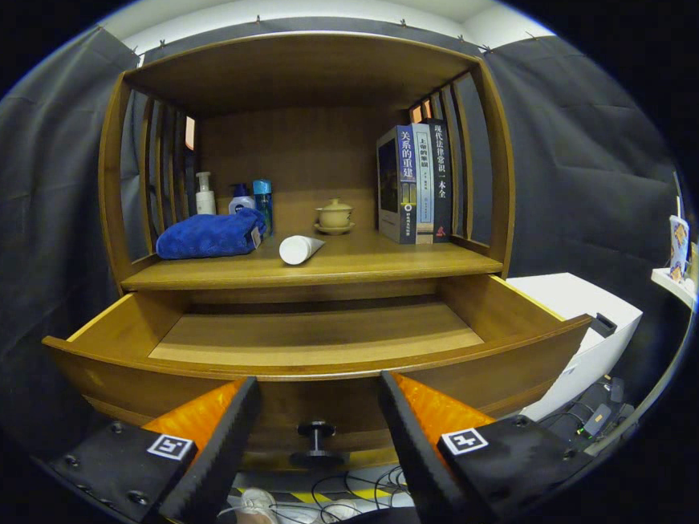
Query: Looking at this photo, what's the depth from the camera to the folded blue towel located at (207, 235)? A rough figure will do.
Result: roughly 37 centimeters
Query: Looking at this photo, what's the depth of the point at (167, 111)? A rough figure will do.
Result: roughly 34 centimeters
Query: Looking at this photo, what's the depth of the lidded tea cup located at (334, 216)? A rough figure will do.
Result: roughly 56 centimeters
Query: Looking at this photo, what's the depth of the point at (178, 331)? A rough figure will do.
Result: roughly 37 centimeters
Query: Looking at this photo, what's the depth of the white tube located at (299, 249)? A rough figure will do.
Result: roughly 33 centimeters
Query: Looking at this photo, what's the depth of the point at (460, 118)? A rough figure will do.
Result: roughly 38 centimeters
